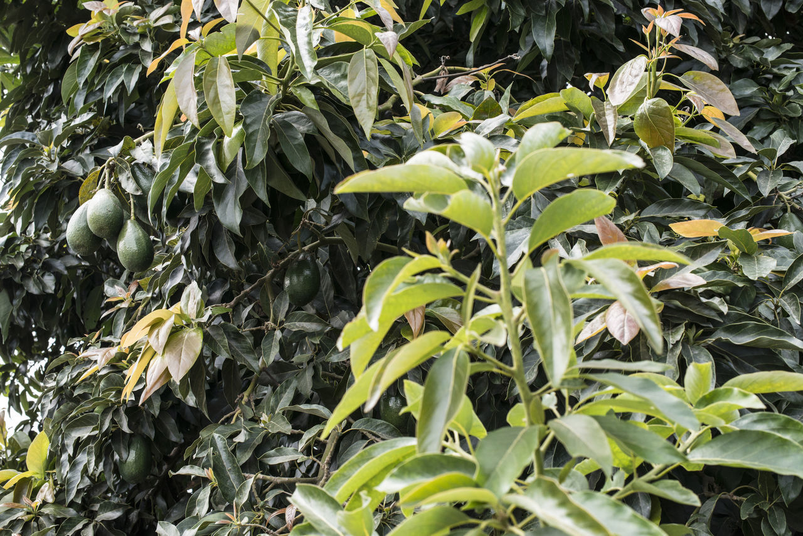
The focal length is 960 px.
max dimension of the cluster of avocado fruit at (109,229) (cm)	18
the hanging avocado at (134,246) overall length (cm)	10
the hanging avocado at (134,246) aperture needed (cm)	7
viewer distance to the cluster of avocado fruit at (109,229) (cm)	189
camera range to the yellow leaf at (696,228) (cm)	165
distant one of the hanging avocado at (134,246), the green leaf at (404,180)	hanging avocado
